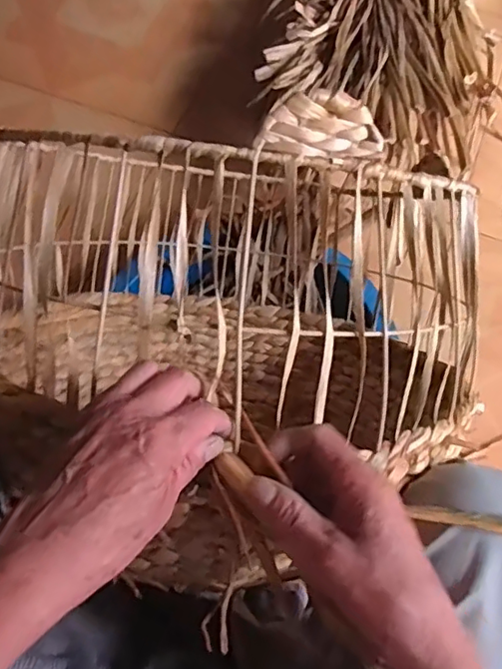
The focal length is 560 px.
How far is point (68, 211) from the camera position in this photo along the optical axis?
732 millimetres

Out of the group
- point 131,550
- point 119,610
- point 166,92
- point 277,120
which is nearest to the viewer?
point 131,550

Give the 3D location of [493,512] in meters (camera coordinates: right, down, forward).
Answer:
(0.172, 0.126, 0.402)

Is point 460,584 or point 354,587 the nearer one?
point 354,587

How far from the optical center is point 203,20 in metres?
1.238

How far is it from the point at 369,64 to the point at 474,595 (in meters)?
0.775

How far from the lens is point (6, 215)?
0.666 meters

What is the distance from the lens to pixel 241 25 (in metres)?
1.223

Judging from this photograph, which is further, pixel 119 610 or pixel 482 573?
pixel 119 610

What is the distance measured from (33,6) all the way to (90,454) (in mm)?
1256

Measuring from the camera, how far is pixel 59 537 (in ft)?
0.972

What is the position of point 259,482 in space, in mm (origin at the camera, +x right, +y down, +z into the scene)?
(6, 91, 354)

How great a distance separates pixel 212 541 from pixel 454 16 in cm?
93.4

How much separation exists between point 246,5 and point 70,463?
1253mm

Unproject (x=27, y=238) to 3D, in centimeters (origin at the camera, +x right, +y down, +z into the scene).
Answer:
(-27.9, -12.1, 70.2)

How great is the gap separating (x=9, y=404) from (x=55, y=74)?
3.035 feet

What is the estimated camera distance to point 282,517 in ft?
1.116

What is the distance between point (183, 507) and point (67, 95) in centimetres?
97.0

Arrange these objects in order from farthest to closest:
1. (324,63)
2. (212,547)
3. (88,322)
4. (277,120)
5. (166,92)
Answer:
(166,92), (324,63), (88,322), (212,547), (277,120)

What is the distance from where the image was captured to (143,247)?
83.5 cm

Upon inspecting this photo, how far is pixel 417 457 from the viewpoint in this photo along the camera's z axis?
1.521 ft

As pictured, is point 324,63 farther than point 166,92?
No

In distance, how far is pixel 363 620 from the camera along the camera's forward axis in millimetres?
309
